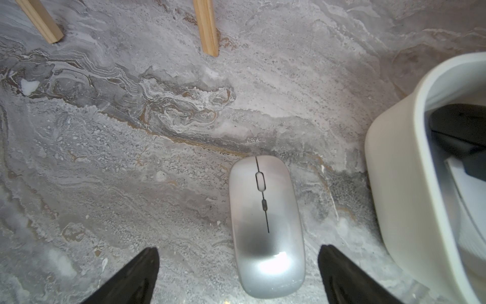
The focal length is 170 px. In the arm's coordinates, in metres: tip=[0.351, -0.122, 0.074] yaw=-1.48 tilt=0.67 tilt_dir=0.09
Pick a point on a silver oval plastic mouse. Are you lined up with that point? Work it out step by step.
Silver oval plastic mouse: at (265, 217)
Spot straight below the gripper: (239, 235)
Error right in the image ~ 0.021 m
Error up in the image ~ 0.012 m
Image right, in the arm's axes = (cos(yaw), sin(yaw)) = (cos(-1.48), sin(-1.48)) = (0.091, -0.996)
Image up, in the arm's axes = (-sin(yaw), cos(yaw)) = (0.996, 0.091)
Move = error right * image right + error up * image up = 0.021 * (0.091, -0.996) + 0.012 * (0.996, 0.091) = (0.014, -0.020) m
Goal = tip + move = (0.351, -0.122) + (0.014, -0.020) = (0.365, -0.142) m
Distance to move = sqrt(0.014**2 + (-0.020)**2) = 0.024 m
Lined up (within 0.02 m)? 0.024 >= 0.02, so no
